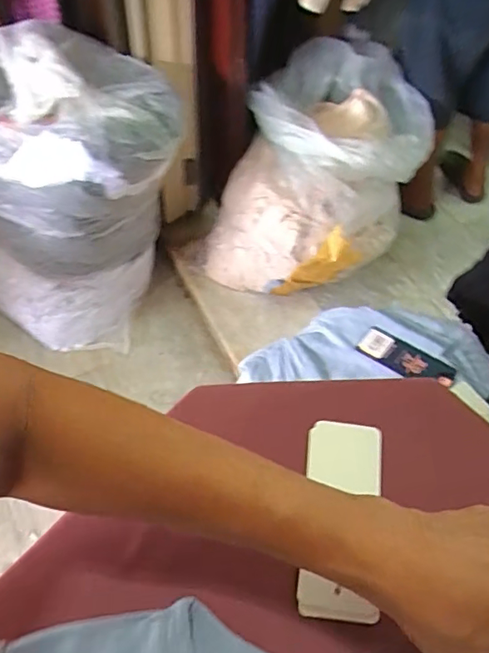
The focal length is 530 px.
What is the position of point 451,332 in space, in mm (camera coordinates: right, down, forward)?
(271, 8, 701)

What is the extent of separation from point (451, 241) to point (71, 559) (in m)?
1.768

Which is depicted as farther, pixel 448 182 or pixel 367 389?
pixel 448 182

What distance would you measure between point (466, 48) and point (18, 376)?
4.973 ft

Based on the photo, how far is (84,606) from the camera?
31.9 centimetres

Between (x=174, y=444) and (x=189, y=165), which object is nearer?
(x=174, y=444)

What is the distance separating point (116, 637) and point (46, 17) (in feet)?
4.717

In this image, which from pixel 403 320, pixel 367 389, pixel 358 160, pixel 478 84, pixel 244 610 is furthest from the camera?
pixel 478 84

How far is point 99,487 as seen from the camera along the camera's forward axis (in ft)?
0.883

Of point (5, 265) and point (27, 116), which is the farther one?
point (5, 265)

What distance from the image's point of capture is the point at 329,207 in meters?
1.280

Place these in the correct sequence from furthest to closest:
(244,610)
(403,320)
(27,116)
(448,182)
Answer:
(448,182)
(27,116)
(403,320)
(244,610)

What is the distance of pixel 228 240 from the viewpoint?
4.770 feet

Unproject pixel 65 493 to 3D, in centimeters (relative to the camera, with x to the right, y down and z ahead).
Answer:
(-9.4, 8.8, 27.9)

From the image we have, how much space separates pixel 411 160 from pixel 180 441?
3.834 ft

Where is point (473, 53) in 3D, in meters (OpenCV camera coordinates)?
(0.604, -0.719, 1.415)

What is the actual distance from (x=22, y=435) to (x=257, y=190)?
1.149 metres

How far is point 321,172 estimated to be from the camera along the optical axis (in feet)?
4.152

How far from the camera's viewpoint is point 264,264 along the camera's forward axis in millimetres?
1388

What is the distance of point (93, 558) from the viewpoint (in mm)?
331

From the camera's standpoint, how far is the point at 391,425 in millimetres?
395

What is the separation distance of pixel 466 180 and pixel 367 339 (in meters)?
1.345

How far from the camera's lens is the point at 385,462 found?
0.386 m
